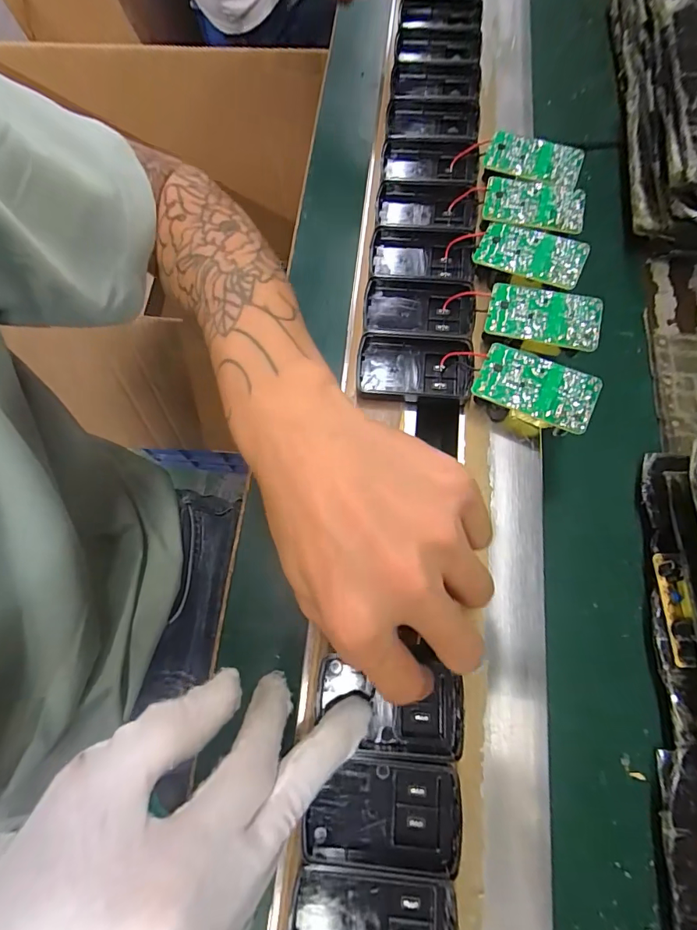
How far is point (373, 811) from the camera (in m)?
0.192
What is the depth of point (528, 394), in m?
0.239
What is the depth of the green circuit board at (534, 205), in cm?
28.3
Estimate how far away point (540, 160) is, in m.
0.289
